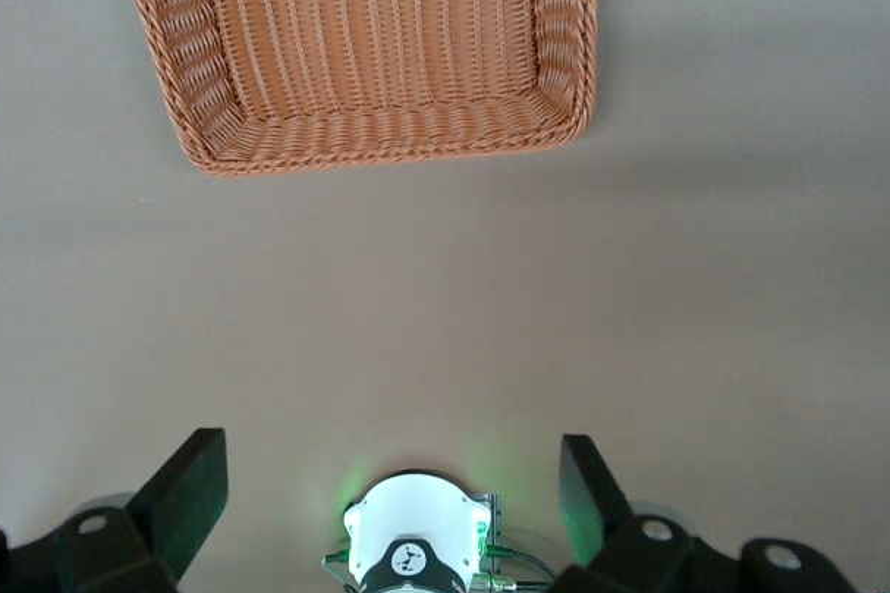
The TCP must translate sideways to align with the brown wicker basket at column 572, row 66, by 12.5 cm right.
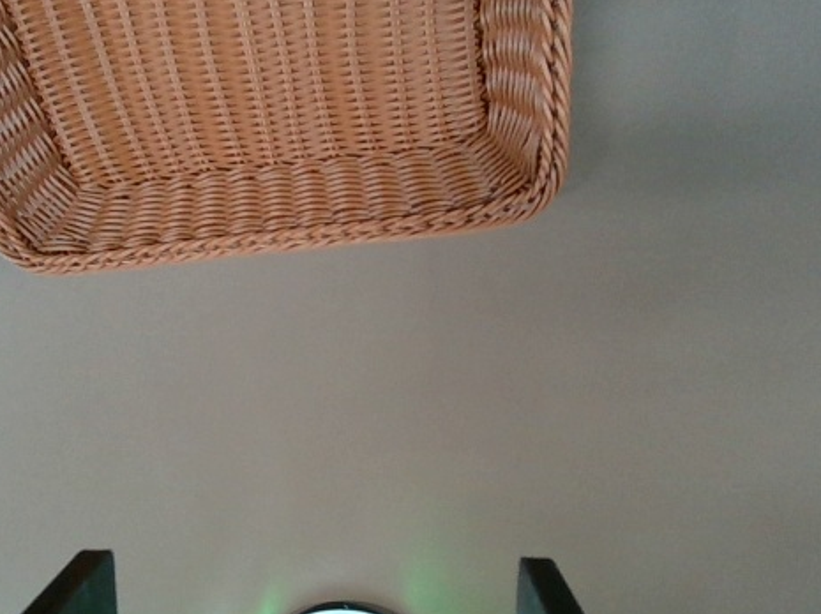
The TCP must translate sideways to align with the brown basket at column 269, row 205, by 4.6 cm left.
